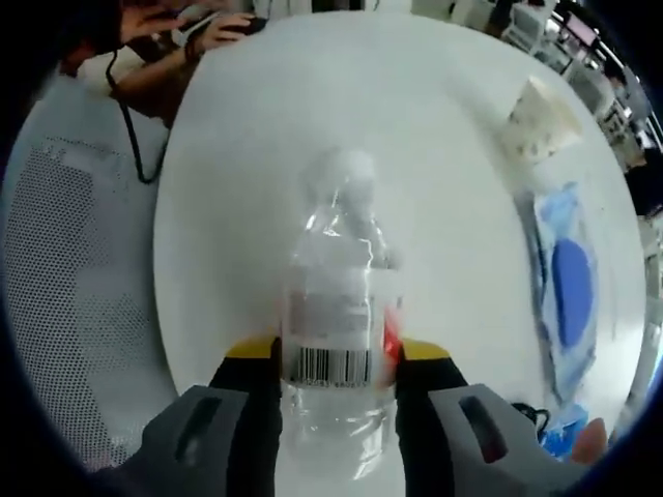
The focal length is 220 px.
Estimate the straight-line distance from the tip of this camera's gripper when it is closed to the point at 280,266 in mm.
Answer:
62

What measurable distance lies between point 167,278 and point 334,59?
279mm

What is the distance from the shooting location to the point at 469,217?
0.14 meters

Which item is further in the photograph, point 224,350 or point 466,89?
point 466,89

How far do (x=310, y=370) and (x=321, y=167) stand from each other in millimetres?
129

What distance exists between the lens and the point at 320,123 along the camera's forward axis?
16.1 centimetres

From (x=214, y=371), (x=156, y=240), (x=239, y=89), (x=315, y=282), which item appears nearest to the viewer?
(x=315, y=282)

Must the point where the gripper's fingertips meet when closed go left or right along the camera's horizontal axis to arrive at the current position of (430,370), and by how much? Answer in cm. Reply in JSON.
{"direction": "right", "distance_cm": 2.6}

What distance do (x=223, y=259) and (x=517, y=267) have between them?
0.22 meters

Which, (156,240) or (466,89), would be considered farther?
(466,89)

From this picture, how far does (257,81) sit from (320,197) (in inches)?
6.73

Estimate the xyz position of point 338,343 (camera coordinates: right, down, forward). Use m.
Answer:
(0.001, 0.035, 0.073)

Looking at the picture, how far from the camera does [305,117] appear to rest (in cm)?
16.3

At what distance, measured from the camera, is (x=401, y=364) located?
79 mm

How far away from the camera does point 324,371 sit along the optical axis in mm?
70

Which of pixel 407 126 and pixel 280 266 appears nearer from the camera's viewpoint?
pixel 280 266

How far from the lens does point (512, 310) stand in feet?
0.40

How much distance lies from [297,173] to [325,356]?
4.79 inches

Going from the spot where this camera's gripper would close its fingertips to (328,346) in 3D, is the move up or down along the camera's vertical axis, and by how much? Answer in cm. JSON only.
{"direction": "up", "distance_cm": 1.9}

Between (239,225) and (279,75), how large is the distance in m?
0.18

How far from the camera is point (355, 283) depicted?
0.258 feet

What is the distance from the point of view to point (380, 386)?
0.07m

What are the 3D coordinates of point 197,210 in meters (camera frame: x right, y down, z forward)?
(-0.107, -0.026, 0.144)

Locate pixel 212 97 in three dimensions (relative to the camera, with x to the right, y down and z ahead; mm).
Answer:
(-140, -166, 179)

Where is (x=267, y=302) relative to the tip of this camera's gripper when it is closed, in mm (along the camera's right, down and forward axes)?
(-53, -19, 0)

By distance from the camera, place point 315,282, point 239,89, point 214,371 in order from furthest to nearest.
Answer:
1. point 239,89
2. point 214,371
3. point 315,282

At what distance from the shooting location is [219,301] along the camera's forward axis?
12.8 centimetres
